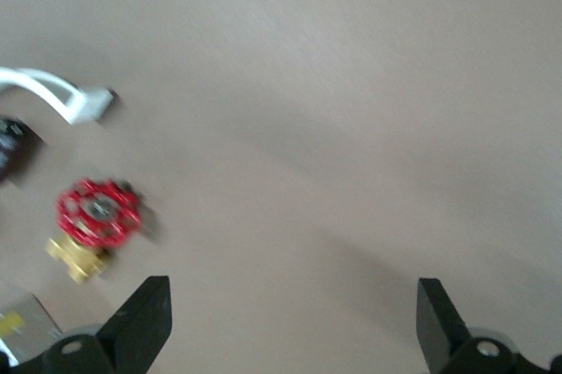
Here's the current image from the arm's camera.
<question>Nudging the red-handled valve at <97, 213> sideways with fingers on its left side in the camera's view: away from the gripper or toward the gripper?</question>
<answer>Toward the gripper.</answer>
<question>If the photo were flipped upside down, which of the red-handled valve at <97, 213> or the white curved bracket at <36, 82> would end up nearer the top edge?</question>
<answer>The red-handled valve.</answer>
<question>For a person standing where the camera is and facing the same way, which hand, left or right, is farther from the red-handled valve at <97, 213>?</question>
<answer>Right.</answer>
